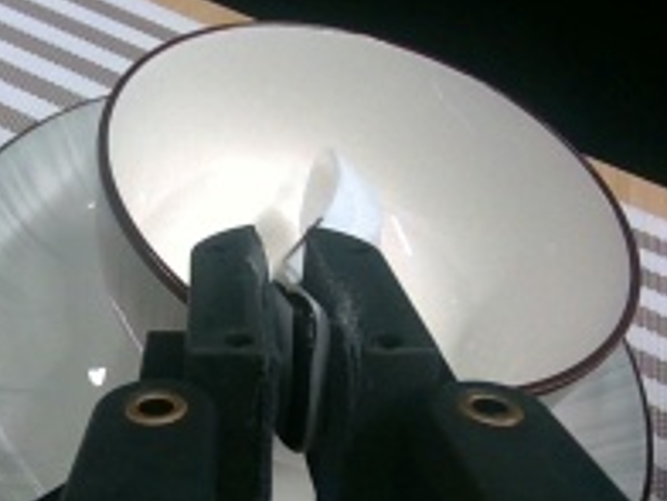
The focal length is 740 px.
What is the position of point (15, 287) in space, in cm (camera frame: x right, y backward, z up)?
(-8.1, -18.0, -1.0)

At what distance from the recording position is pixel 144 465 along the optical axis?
0.201 ft

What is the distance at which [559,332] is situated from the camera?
6.39 inches

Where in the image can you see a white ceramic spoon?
(321, 202)

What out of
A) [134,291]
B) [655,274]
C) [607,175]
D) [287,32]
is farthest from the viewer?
[607,175]

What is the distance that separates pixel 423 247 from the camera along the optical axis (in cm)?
20.1

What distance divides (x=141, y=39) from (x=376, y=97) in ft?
0.488

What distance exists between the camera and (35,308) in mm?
181

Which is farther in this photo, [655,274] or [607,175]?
[607,175]

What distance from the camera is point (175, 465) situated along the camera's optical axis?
62 millimetres

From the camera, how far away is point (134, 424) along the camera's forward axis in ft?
0.218

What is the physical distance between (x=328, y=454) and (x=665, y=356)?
0.208 metres

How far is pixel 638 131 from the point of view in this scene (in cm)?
107.1

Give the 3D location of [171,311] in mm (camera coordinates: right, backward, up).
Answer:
(-26, -115, -10)

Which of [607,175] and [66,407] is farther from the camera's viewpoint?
[607,175]

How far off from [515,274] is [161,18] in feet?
0.689

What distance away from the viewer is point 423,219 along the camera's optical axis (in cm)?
20.1

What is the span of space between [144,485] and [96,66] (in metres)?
0.253
